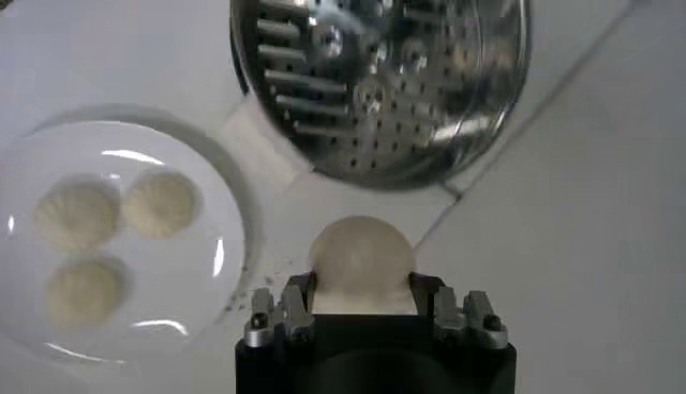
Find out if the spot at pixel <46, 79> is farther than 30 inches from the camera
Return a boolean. false
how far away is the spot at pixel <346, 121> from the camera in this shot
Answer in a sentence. Along the camera's viewing axis, the spot at pixel <346, 121> is 15.6 inches out.
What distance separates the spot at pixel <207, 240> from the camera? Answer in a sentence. The spot at pixel <207, 240> has a depth from the camera of 19.8 inches.
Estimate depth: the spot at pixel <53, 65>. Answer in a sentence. The estimated depth of the spot at pixel <53, 65> from the camera is 16.6 inches.
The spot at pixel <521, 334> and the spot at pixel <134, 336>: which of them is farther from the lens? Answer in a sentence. Depth comparison of the spot at pixel <521, 334> and the spot at pixel <134, 336>: the farther is the spot at pixel <521, 334>.
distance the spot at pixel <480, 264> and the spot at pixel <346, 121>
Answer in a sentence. The spot at pixel <346, 121> lies at a distance from the spot at pixel <480, 264> of about 17.0 inches.
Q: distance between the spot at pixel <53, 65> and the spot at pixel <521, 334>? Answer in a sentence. Between the spot at pixel <53, 65> and the spot at pixel <521, 334>, the distance is 35.8 inches.
